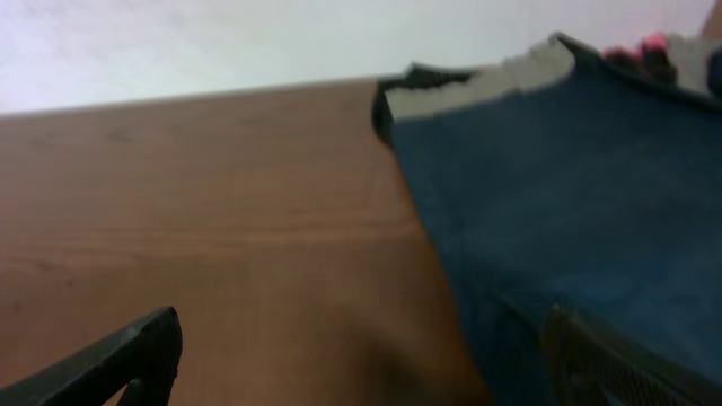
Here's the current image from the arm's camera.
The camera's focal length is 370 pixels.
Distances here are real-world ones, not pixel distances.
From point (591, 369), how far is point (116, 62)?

I'd say 66.3 cm.

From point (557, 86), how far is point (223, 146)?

I'd say 40.9 cm.

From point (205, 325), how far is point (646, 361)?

I'd say 26.7 cm.

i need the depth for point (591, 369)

Somewhere near 7.3 cm.

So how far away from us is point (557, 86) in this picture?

42.8 cm from the camera.

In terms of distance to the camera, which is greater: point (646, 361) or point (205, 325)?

I think point (205, 325).

